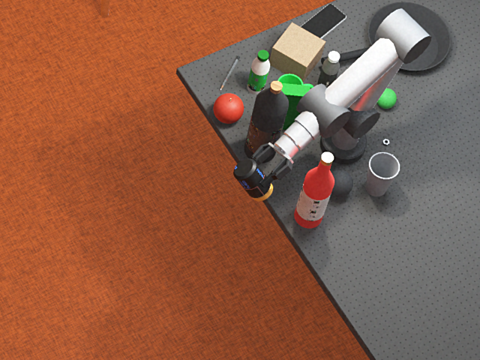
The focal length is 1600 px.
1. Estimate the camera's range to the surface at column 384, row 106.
15 feet
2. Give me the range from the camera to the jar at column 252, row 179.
13 feet
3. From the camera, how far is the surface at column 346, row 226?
14 feet
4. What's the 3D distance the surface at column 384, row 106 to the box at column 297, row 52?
1 foot
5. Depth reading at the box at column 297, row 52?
15 feet
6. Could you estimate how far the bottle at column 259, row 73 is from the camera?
14 feet
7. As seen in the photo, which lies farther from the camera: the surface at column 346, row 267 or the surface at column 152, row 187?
the surface at column 152, row 187
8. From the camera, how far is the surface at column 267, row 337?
16 feet
